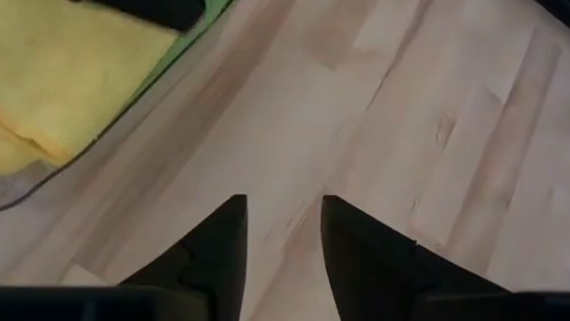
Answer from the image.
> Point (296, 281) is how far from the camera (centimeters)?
Looks like 32.4 cm.
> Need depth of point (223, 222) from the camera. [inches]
It's roughly 3.4 in from the lens.
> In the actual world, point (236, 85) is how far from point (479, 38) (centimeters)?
Approximately 30.1 cm.
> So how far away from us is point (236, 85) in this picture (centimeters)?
Estimated at 34.4 cm.
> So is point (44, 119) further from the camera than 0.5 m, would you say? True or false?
false
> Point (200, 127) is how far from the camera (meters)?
It's about 0.324 m away.
